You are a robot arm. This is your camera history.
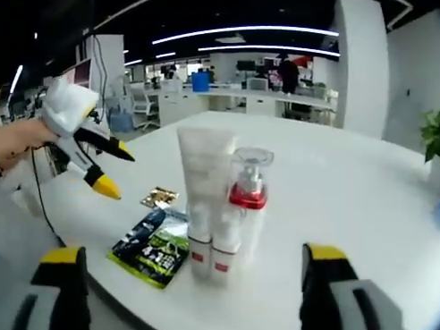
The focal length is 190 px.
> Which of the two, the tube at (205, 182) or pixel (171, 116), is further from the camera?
Pixel (171, 116).
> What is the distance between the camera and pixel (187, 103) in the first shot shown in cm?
Depth: 281.6 cm.
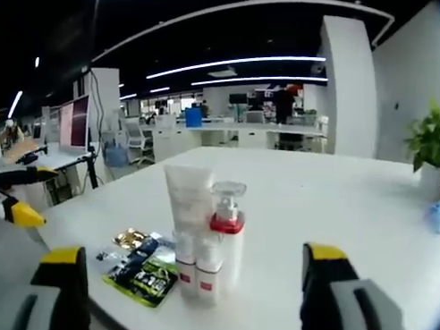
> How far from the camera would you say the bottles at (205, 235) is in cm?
That's 19.4 cm.
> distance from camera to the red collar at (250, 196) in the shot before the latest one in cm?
I'd estimate 17.6 cm.
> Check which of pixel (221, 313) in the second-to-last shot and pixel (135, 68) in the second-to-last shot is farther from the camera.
It would be pixel (135, 68) in the second-to-last shot.
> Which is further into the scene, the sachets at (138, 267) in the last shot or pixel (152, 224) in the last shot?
Pixel (152, 224) in the last shot is the more distant one.
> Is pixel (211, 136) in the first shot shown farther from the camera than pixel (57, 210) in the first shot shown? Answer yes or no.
no
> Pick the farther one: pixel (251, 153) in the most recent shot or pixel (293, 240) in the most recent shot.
Pixel (251, 153) in the most recent shot lies farther out.
